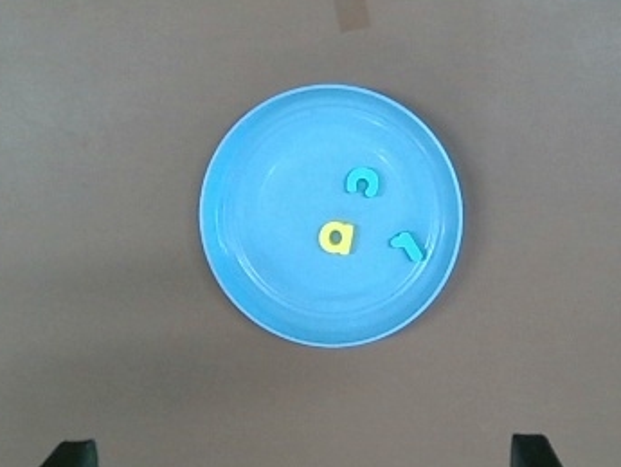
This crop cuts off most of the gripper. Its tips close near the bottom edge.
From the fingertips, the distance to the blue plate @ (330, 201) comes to 381 millimeters.
